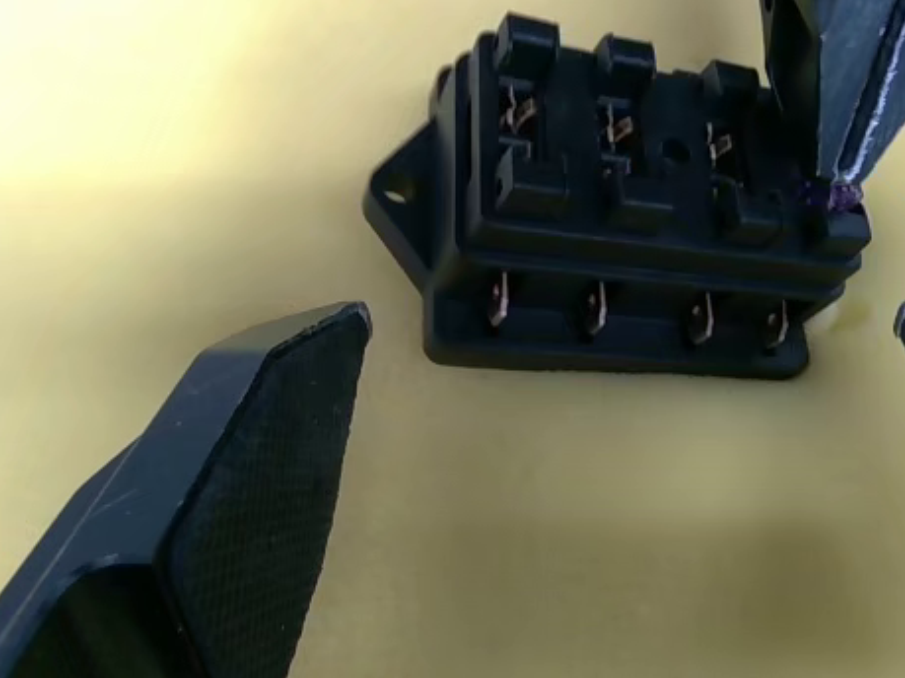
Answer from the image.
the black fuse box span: 7.7cm
